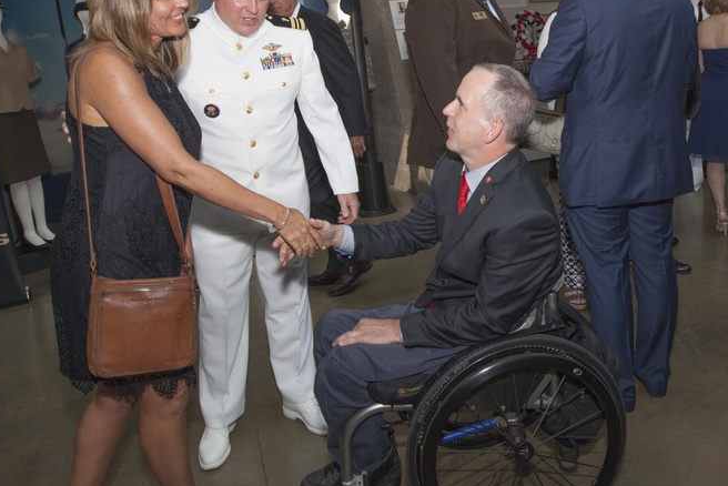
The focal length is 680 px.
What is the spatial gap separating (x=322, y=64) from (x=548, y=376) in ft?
7.59

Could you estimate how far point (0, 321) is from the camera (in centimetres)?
379

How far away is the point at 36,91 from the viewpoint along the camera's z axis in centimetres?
565

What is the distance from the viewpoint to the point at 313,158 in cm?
344

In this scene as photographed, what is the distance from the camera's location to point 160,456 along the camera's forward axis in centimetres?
175

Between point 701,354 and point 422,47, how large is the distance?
171 centimetres

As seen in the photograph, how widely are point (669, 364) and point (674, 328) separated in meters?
0.31

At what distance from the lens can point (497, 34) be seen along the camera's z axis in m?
3.00

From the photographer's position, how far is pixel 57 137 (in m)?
5.91

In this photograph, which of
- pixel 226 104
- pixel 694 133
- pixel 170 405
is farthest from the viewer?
pixel 694 133

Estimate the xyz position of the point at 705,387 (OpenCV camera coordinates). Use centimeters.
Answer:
(125, 53, 257)

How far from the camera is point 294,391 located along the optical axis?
249 centimetres

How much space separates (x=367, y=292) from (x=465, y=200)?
2.03 metres

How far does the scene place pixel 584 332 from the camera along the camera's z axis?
178 centimetres

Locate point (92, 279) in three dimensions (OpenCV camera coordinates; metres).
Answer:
(-0.63, 0.08, 1.55)

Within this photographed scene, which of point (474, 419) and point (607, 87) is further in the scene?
point (607, 87)

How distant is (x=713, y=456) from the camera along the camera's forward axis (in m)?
2.16

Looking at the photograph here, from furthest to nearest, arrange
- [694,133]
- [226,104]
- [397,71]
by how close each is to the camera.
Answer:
[397,71] > [694,133] > [226,104]

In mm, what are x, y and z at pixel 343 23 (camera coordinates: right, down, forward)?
(-168, -1756, 5457)

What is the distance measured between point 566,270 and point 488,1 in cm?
137

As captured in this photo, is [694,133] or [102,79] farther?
[694,133]

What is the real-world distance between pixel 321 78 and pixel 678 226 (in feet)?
10.2

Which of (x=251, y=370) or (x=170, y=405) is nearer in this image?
(x=170, y=405)
